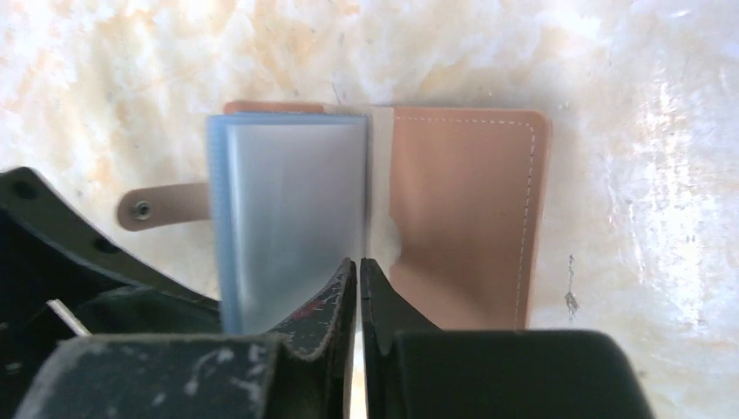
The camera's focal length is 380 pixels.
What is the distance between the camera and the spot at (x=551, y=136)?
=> Approximately 12.4 centimeters
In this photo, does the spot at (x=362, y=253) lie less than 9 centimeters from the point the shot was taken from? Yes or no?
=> No
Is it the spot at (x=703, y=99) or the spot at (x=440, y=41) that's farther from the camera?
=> The spot at (x=440, y=41)
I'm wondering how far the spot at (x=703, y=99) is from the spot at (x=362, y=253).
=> Approximately 12.5 centimeters
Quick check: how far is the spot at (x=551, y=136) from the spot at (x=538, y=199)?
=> Approximately 2.1 centimeters
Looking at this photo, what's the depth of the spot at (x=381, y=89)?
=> Approximately 15.5 centimeters
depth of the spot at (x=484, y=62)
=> Approximately 13.6 centimeters
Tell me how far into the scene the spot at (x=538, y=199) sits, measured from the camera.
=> Approximately 12.5 centimeters
